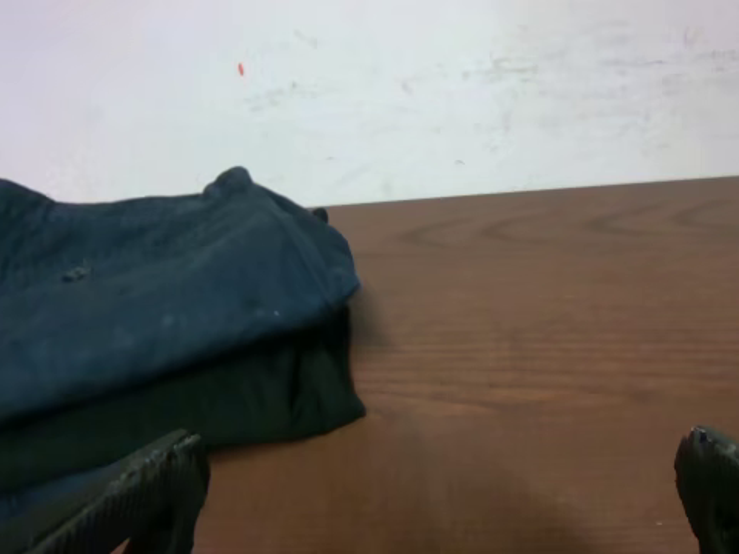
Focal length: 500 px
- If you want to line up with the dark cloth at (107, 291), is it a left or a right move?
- Left.
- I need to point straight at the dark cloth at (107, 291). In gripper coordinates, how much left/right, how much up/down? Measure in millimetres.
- Left 189 mm and down 58 mm.
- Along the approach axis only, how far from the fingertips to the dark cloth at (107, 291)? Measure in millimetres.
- Approx. 175 mm.
